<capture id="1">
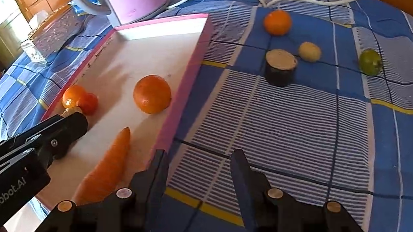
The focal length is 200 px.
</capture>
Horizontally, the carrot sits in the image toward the left.
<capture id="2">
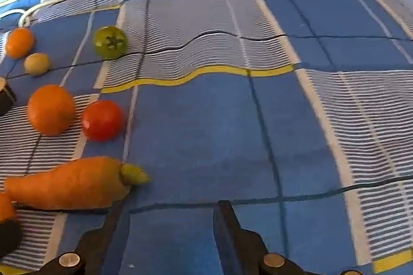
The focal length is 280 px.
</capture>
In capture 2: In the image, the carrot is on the left.
